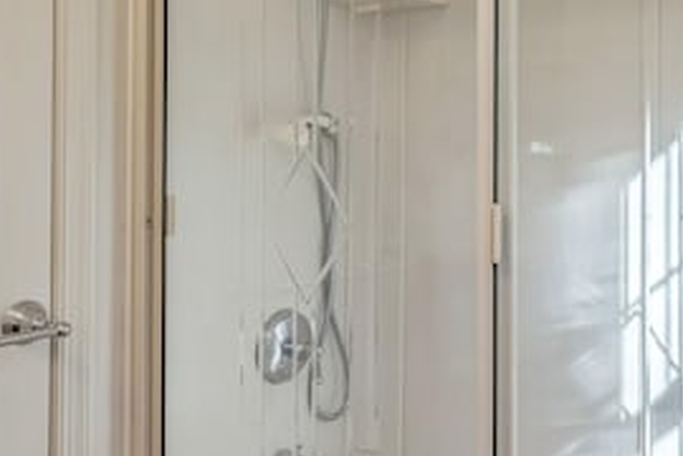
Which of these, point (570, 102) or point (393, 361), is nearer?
point (570, 102)

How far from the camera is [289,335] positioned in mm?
1763

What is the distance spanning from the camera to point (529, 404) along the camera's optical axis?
1.45 m

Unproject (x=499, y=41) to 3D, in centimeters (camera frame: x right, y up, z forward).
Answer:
(25, 30, 121)

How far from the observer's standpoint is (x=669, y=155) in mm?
1422

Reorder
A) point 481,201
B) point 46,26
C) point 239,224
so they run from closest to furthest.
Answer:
point 481,201 → point 46,26 → point 239,224

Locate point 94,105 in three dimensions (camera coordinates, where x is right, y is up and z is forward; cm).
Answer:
(-45, 23, 154)

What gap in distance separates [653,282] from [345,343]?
0.70 m

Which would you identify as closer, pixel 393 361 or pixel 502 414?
pixel 502 414

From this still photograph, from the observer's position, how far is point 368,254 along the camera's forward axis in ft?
5.82

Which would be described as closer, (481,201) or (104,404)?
(481,201)

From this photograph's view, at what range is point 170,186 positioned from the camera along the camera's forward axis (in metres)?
1.67

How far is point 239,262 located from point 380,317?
13.3 inches

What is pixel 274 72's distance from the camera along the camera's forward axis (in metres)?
1.69

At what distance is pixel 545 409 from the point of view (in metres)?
1.50

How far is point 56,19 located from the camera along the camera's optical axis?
1.47 meters

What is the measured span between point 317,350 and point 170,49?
28.0 inches

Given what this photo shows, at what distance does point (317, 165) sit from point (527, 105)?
0.54 metres

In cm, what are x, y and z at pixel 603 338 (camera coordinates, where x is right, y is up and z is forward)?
(53, -22, 153)

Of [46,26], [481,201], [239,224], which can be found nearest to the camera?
[481,201]

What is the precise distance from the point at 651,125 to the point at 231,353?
3.25 ft

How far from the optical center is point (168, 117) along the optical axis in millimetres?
1656

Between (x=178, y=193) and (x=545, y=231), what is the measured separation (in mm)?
753
